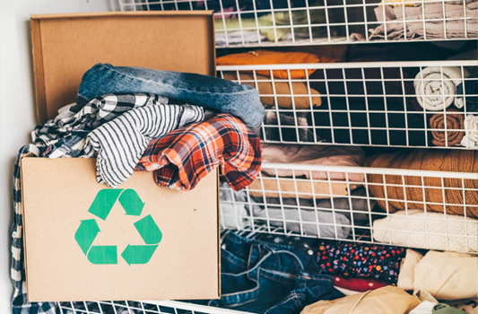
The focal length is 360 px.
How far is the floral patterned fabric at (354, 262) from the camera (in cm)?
101.3
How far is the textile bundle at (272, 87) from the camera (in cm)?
102.0
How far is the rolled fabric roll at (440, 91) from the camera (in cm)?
86.7
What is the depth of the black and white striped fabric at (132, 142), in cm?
71.6
